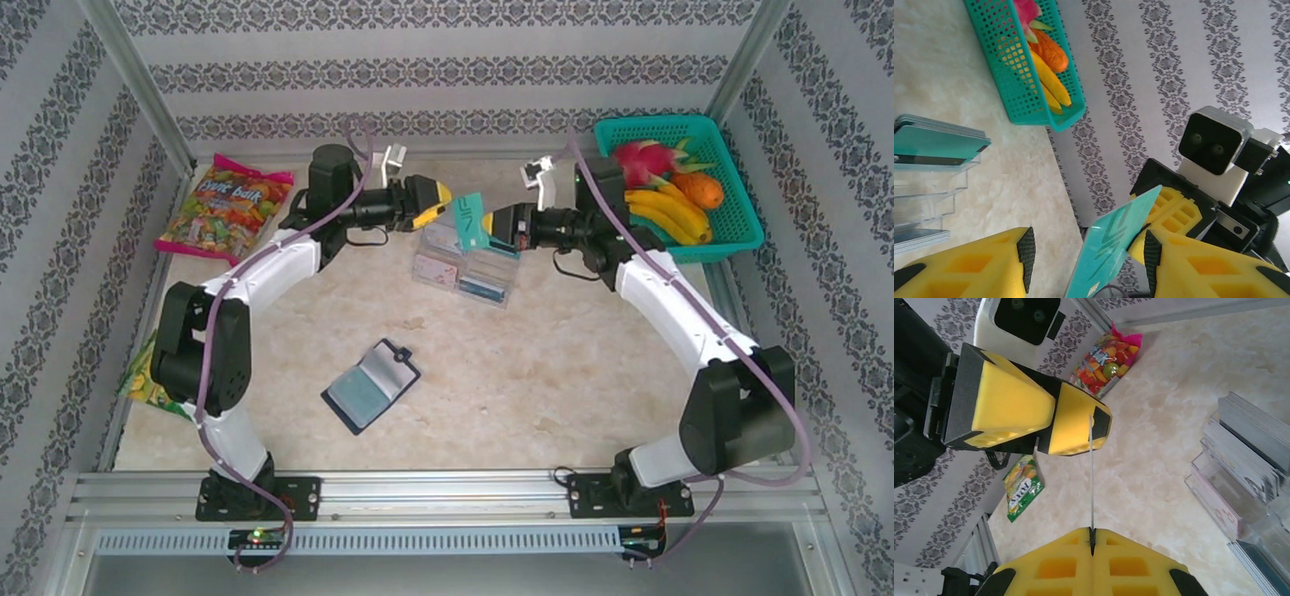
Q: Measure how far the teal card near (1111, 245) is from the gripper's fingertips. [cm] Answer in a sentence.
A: Distance is 3.9 centimetres.
